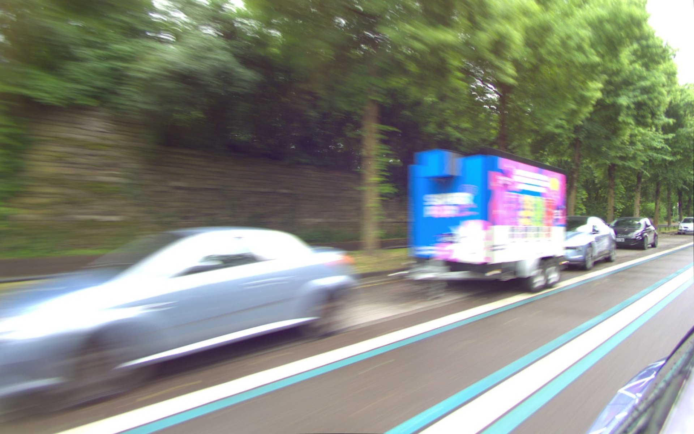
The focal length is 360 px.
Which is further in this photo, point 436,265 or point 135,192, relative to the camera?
point 135,192

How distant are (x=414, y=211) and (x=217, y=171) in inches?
309

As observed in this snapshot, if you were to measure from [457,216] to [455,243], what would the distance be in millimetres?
505

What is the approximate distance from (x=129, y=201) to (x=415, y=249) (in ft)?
28.3

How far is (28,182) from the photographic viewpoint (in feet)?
30.7

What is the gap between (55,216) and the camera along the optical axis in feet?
31.7

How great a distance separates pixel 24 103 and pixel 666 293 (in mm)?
15437

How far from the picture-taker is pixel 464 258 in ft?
22.3

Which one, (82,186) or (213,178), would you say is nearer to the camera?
(82,186)

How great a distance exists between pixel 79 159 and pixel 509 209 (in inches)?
441

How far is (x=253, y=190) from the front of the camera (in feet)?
44.2

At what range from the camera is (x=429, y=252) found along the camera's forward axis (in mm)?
7432

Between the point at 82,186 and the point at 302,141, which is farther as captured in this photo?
the point at 302,141

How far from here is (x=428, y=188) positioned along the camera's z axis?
7.50m

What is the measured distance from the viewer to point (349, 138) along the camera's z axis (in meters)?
17.2

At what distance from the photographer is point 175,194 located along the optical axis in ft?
38.4

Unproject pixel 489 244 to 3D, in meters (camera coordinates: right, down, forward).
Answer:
(2.70, 0.56, 6.59)

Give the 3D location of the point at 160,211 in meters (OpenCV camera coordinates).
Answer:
(-5.76, -0.03, 11.35)

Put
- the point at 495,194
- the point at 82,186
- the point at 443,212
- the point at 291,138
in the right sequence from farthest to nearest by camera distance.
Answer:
the point at 291,138
the point at 82,186
the point at 443,212
the point at 495,194

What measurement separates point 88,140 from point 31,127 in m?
1.26

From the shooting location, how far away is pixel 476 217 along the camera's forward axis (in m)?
6.63

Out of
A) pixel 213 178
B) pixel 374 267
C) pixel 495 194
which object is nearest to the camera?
pixel 495 194

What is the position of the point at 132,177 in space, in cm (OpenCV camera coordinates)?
(-639, -105, 1092)
